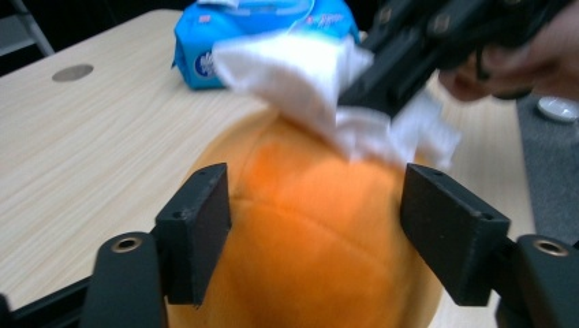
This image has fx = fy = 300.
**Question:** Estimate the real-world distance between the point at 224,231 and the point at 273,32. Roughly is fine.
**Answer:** approximately 27 centimeters

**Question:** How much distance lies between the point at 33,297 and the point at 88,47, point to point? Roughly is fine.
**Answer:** approximately 41 centimeters

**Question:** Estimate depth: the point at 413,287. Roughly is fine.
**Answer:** approximately 9 centimeters

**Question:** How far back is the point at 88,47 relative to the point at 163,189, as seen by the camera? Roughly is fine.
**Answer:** approximately 22 centimeters

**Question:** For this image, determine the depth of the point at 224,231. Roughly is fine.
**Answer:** approximately 9 centimeters

